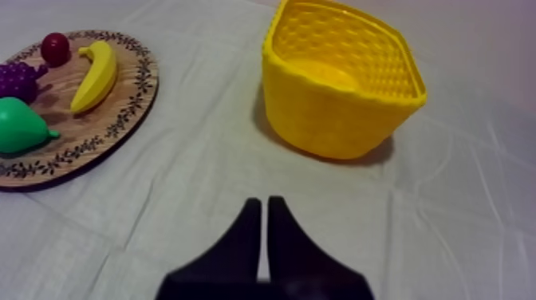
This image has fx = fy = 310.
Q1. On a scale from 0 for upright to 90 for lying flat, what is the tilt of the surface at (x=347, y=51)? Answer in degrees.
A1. 11°

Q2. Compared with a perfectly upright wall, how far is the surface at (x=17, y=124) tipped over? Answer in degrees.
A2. 35°

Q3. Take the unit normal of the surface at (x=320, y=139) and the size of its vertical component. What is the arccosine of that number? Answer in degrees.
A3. 81°

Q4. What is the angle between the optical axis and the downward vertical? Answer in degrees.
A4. 41°

